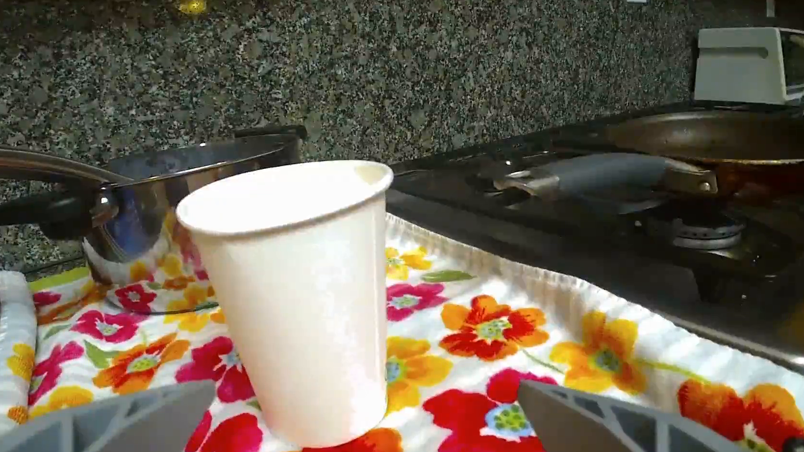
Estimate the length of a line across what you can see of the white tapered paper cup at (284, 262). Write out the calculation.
Physical span: about 12.4 cm
Opposite edges: (284, 166), (284, 439)
Span in the image = 439 - 166 = 273 px
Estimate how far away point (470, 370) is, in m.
0.231
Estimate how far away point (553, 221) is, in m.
0.362
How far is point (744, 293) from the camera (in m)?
0.233
